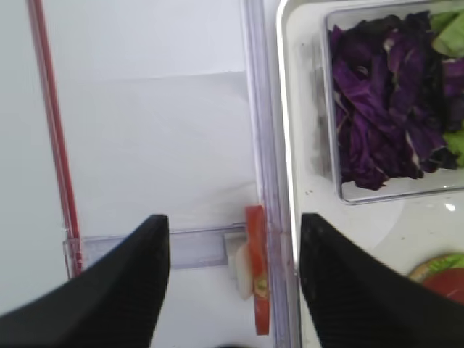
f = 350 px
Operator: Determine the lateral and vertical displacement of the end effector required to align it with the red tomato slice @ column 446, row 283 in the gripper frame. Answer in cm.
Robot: You'd move 17 cm to the right and 13 cm down.
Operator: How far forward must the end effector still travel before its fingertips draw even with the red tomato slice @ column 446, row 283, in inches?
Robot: I'd say 5 in.
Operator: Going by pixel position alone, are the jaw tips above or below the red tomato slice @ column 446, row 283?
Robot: In the image, the jaw tips are above the red tomato slice @ column 446, row 283.
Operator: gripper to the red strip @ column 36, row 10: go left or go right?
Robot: I'd say left.
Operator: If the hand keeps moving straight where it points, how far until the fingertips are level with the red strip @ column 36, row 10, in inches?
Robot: Something like 8 in.
